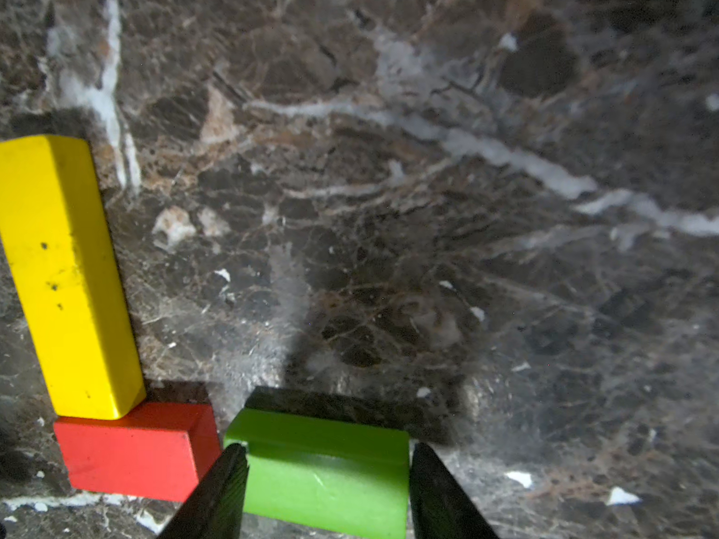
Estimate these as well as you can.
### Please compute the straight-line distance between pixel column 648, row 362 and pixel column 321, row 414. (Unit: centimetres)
about 9.6cm

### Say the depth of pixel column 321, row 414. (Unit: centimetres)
about 10.9cm

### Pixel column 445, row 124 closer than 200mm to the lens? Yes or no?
yes

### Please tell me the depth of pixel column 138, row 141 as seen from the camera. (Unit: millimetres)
about 93mm

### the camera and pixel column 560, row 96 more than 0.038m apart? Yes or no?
yes

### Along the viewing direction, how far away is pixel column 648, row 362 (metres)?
about 0.093m

